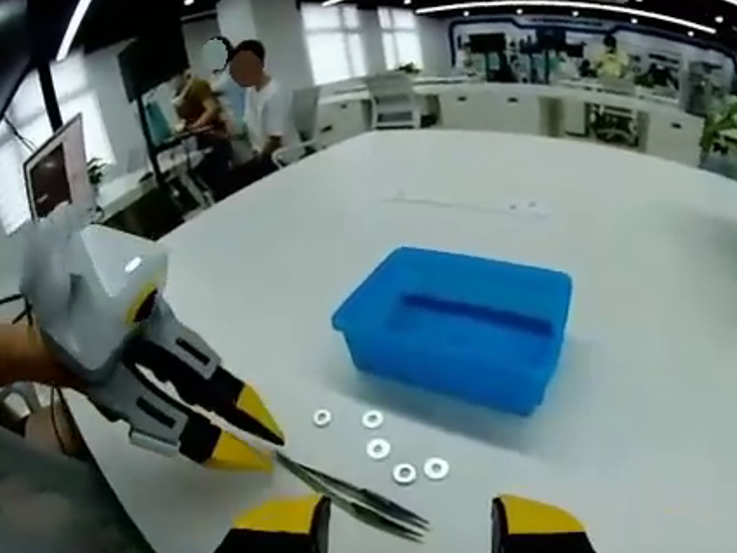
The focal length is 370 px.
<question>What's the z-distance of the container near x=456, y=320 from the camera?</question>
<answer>I'd estimate 0.333 meters.</answer>
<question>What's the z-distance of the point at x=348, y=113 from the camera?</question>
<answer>I'd estimate 2.975 meters.</answer>
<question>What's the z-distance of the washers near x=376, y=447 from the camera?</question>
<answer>I'd estimate 0.239 meters.</answer>
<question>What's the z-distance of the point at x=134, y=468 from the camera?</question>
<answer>I'd estimate 0.248 meters.</answer>
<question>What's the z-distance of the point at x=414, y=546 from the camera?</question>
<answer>I'd estimate 0.173 meters.</answer>
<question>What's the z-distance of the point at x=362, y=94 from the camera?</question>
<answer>I'd estimate 2.983 meters.</answer>
